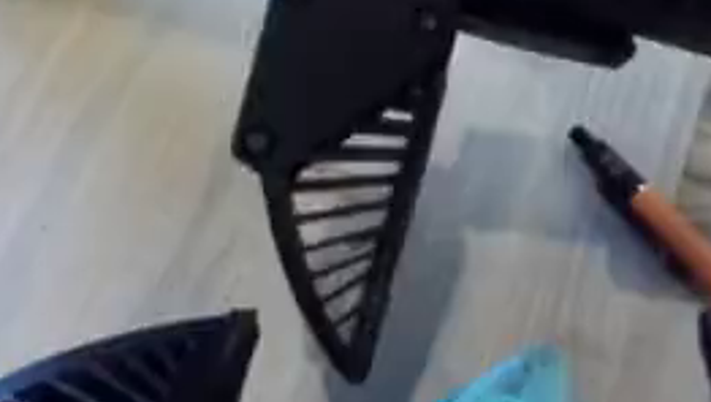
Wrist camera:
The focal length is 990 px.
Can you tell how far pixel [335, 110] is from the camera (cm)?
Its depth is about 21.8 centimetres.
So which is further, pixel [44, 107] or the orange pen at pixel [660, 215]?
pixel [44, 107]
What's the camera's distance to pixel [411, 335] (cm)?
Pixel [411, 335] sits about 32.5 centimetres away.
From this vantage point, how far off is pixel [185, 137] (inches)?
Somewhere near 14.5 inches.
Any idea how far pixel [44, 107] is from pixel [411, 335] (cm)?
Looks like 16.1 centimetres.
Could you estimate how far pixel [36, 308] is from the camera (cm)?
34.3 centimetres or so.
